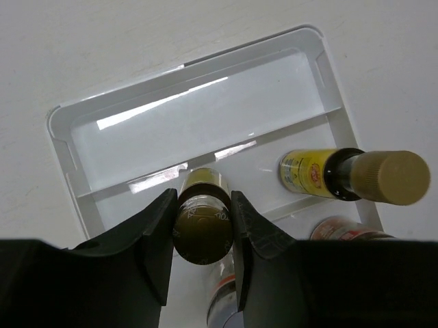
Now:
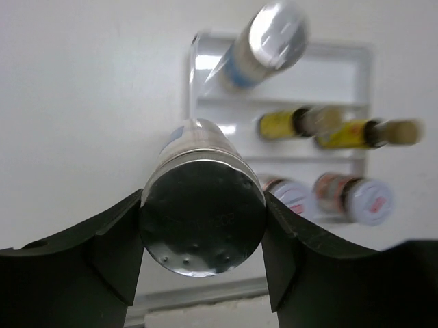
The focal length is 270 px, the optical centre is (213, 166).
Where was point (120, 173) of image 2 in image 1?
hidden
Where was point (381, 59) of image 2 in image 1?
[344, 28]
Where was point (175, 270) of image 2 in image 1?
moved
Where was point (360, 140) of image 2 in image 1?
[330, 192]
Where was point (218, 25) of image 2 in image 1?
[95, 83]
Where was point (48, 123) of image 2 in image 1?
out of view
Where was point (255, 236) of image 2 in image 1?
moved
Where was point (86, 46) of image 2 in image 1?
out of view
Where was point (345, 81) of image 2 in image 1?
[299, 83]
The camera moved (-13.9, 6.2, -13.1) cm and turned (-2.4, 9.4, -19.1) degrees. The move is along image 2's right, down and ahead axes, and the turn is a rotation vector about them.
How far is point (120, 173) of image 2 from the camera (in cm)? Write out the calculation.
Match in image 1: hidden, so can't triangulate
Depth by eye ~ 38.0 cm
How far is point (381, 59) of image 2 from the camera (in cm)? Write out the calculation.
Match in image 1: (344, 28)
Lens distortion: small
Corrected for the turn = (344, 28) rotated by (2.4, -9.4, 19.1) degrees = (332, 66)
Disparity in x = 332 - 381 = -49 px
Pixels from centre = 332 - 213 = 119 px
Depth = (focal length * move right - pixels from centre * move ahead) / disparity = (270 * (-13.9) - 119 * (-13.1)) / (-49) = (-3753 - (-1558.9)) / (-49) = -2194.1 / (-49) = 44.8 cm
